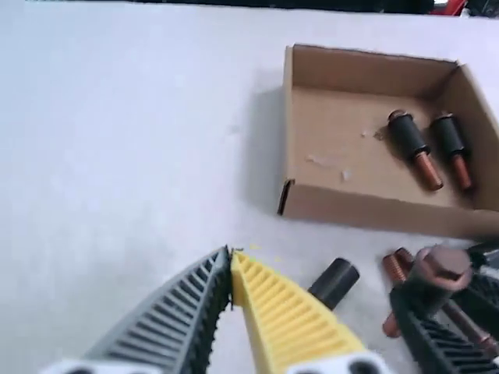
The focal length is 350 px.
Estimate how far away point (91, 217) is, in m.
0.247
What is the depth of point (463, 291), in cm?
15.6
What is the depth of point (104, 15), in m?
0.427
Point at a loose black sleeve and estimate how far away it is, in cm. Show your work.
Pixel: (334, 283)
Edge pixels: (323, 272), (347, 291)
Apparent span = √((347 - 323)² + (291 - 272)²) = 31 px
True span ≈ 1.7 cm
Distance = focal length · true span / apparent span = 350 · 1.7 / 31 = 19.2 cm
